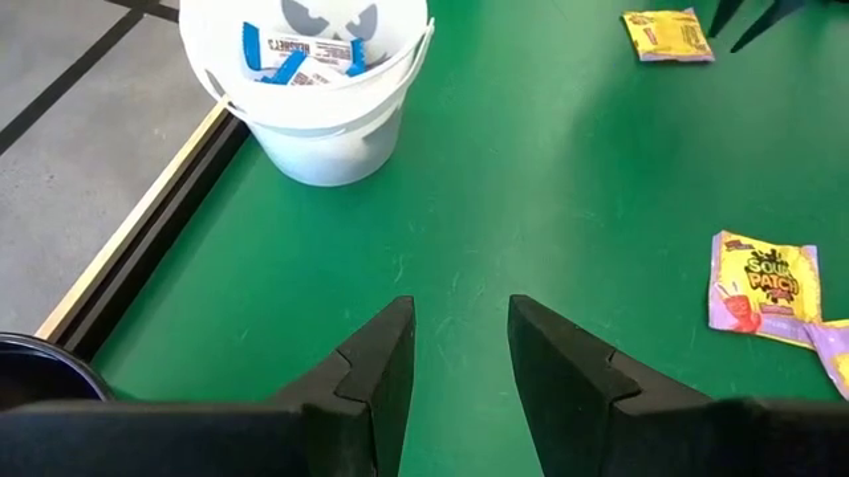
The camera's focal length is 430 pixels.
[request] Swinging the camera to the left, is the black bucket at (45,375) lost from view earlier or later than the middle of the current shot?
[reply] Later
[request] Moving the black bucket at (45,375) away from the photo's centre by pulling: which side is the puller on, left or right?
[reply] Left
